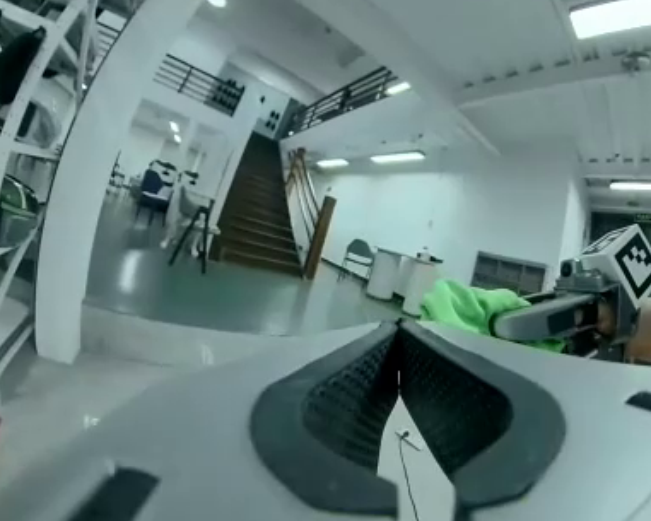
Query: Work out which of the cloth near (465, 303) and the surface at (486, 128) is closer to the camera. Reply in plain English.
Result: For the cloth near (465, 303) versus the surface at (486, 128), closer to the camera is the cloth near (465, 303).
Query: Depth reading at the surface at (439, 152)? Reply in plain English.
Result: In this image, the depth of the surface at (439, 152) is roughly 3.43 meters.
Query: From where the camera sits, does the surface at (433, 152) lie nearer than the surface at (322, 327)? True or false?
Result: False.
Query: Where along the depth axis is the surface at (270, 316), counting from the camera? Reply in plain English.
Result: The surface at (270, 316) is at a depth of 2.20 meters.
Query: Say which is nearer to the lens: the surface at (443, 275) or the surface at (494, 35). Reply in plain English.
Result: Depth-wise, of the surface at (443, 275) and the surface at (494, 35), the nearer is the surface at (494, 35).
